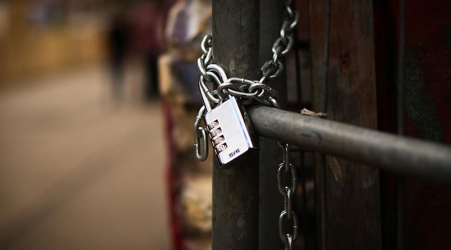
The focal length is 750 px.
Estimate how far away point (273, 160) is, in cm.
67.8
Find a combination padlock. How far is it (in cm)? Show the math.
Position in the image: (228, 126)
Opposite edges: (211, 65), (235, 158)
Span in pixels = sqrt((235 - 211)^2 + (158 - 65)^2) = 96 px
True span ≈ 7.0 cm
Depth = focal length * true span / span in pixels = 750 * 7.0 / 96 = 54.7 cm
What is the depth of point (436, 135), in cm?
65.0
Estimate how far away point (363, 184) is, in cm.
65.9
